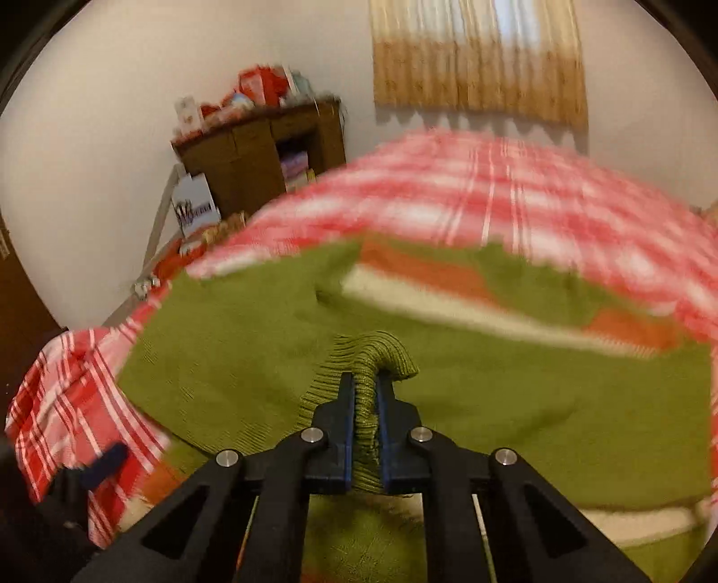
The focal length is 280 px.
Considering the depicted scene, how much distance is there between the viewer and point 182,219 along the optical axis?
145.2cm

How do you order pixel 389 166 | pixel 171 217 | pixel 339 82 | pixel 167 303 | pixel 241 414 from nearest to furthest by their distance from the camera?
pixel 241 414 < pixel 167 303 < pixel 389 166 < pixel 171 217 < pixel 339 82

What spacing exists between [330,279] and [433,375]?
12.3cm

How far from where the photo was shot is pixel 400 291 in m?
0.225

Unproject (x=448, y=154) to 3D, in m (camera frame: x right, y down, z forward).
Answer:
(0.232, -0.408, 0.622)

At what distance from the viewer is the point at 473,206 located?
35.3 centimetres

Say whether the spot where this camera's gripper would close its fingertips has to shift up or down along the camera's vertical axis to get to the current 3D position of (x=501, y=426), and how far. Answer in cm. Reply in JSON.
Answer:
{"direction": "down", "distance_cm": 2.9}

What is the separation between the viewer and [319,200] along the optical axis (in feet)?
1.341

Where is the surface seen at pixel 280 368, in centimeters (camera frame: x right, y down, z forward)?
(-4.8, 3.5, 15.6)

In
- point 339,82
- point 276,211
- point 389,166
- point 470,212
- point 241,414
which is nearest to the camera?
point 241,414

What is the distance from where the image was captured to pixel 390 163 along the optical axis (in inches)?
21.75

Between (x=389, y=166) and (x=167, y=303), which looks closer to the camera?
(x=167, y=303)

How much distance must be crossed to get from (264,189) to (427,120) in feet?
4.141

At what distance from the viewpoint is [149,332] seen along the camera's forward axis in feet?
0.592

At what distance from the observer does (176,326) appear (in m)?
0.186

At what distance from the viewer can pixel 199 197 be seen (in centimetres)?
140.2

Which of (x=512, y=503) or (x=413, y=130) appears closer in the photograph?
(x=512, y=503)

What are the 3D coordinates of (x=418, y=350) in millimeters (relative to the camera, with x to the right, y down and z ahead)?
(38, 28, 180)

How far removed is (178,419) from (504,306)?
24.9 cm

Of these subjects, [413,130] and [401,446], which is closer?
[401,446]

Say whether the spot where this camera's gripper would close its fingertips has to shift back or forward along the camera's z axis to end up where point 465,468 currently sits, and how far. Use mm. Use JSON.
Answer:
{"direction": "back", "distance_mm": 70}

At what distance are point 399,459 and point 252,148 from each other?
1.643m

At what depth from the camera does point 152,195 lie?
1.232 metres

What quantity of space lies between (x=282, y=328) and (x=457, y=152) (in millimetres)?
704

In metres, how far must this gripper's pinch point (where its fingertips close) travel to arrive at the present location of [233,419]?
0.076

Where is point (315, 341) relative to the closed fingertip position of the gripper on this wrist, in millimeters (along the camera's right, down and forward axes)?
(-31, -15, 46)

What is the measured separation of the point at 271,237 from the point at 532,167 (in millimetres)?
636
